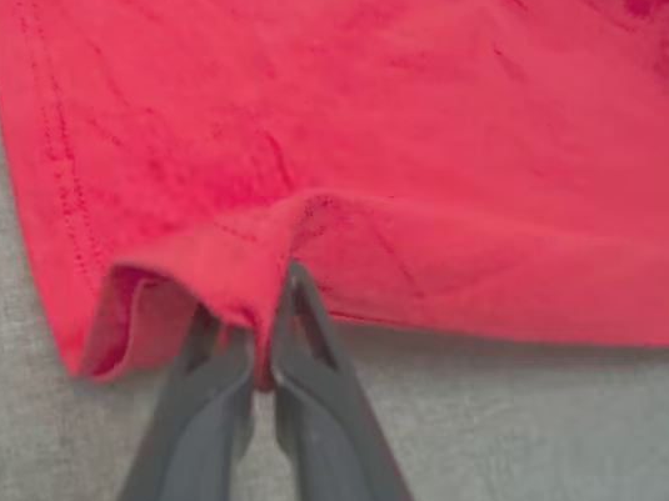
Check which of pixel (633, 461) and pixel (527, 98) is farther from the camera. Answer: pixel (527, 98)
Check which of pixel (662, 151) and pixel (502, 193) is farther from the camera. Answer: pixel (662, 151)
How far is pixel (398, 161) from where the picture was taken? Answer: 20.4 cm
What's the depth of pixel (587, 380) in this frame? Answer: 20.5 cm
What's the length of the vector from pixel (494, 134) to pixel (502, 193)? Answer: 2.4 cm
Not the pixel distance, the real one: how far is pixel (633, 461) from pixel (527, 98)? Answer: 12.9 cm
What distance separates pixel (494, 134) from the camera? Answer: 22.8 cm
